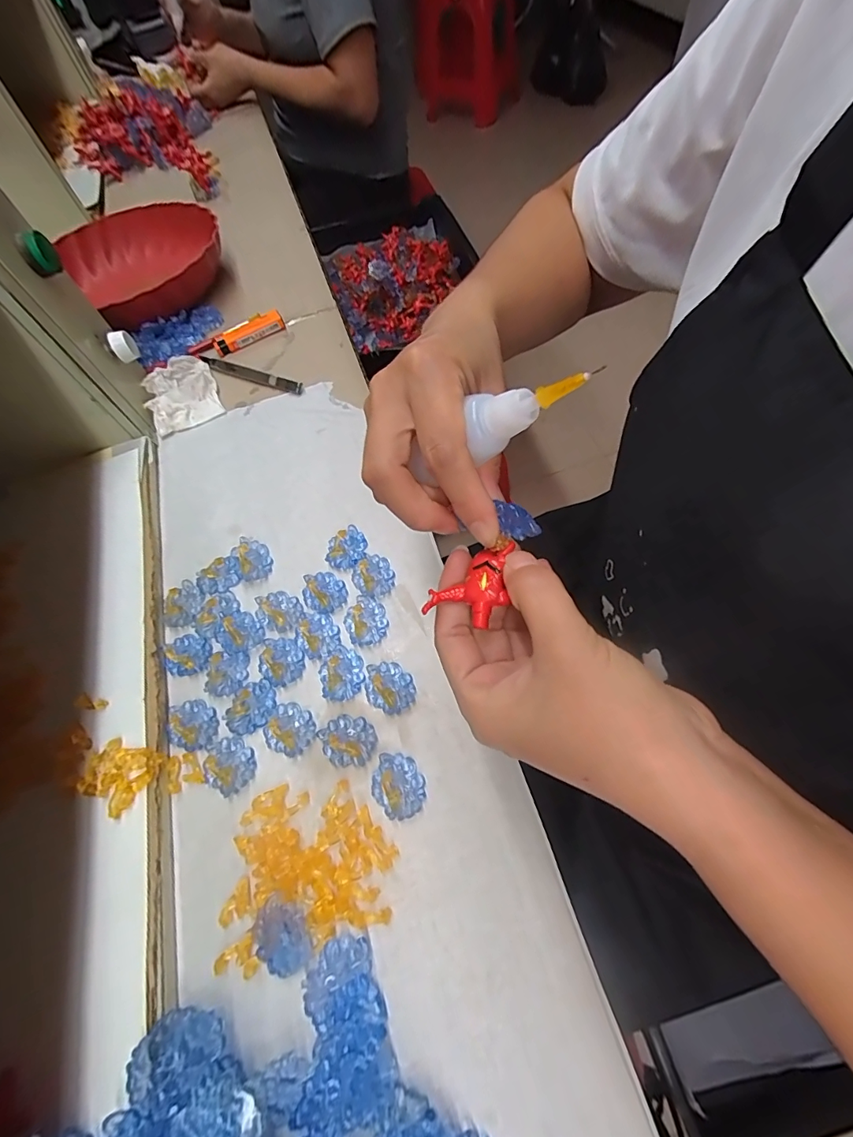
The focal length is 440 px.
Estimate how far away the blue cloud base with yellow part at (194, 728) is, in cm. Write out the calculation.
Opposite edges: (194, 699), (194, 751)
Actual size ~ 3.6 cm
Size in the image = 751 - 699 = 52 px
Depth = focal length * actual size / size in the image = 440 * 3.6 / 52 = 30.5 cm
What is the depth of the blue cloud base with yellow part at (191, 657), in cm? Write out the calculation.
Opposite edges: (164, 654), (212, 654)
Actual size ~ 3.5 cm
Size in the image = 212 - 164 = 48 px
Depth = focal length * actual size / size in the image = 440 * 3.5 / 48 = 32.1 cm
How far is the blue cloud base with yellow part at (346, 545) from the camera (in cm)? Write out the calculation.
Opposite edges: (329, 565), (362, 532)
Actual size ~ 3.7 cm
Size in the image = sqrt((362 - 329)**2 + (565 - 532)**2) = 47 px
Depth = focal length * actual size / size in the image = 440 * 3.7 / 47 = 34.6 cm
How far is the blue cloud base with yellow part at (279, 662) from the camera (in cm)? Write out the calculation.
Opposite edges: (281, 637), (281, 687)
Actual size ~ 3.6 cm
Size in the image = 687 - 637 = 50 px
Depth = focal length * actual size / size in the image = 440 * 3.6 / 50 = 31.7 cm
